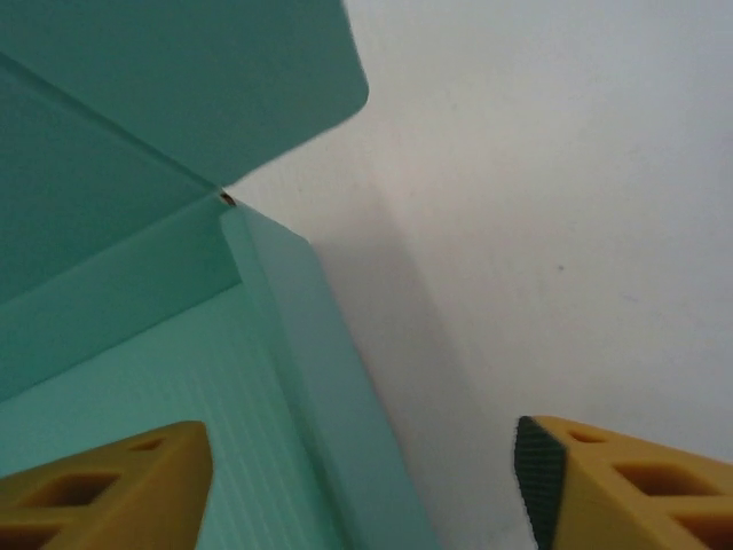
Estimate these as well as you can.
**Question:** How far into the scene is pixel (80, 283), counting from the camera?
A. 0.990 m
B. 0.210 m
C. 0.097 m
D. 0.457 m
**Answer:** C

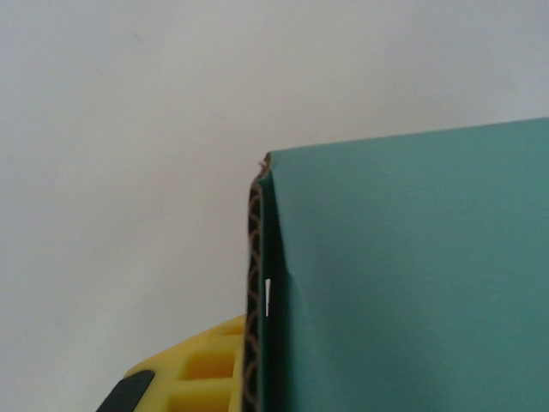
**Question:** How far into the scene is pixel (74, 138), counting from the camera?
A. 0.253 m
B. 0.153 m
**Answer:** A

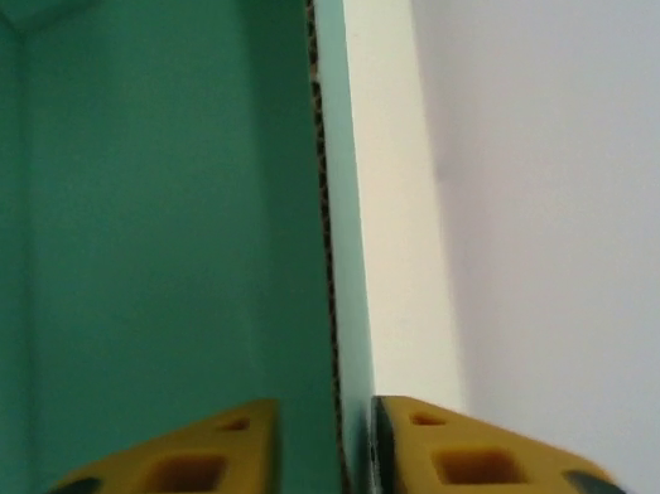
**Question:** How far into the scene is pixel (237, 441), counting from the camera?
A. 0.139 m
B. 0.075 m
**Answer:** B

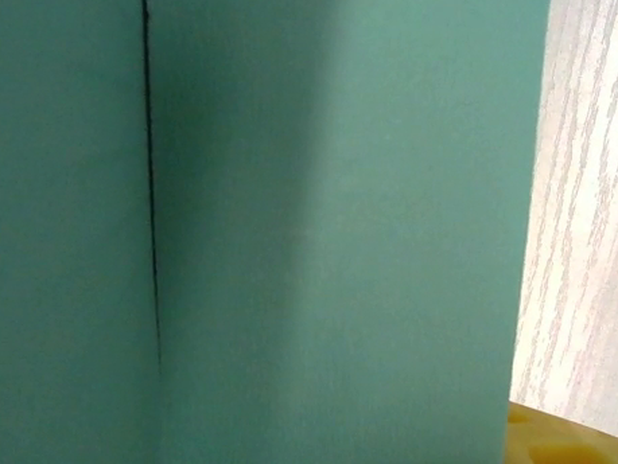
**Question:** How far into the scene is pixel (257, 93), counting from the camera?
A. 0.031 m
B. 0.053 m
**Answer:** B

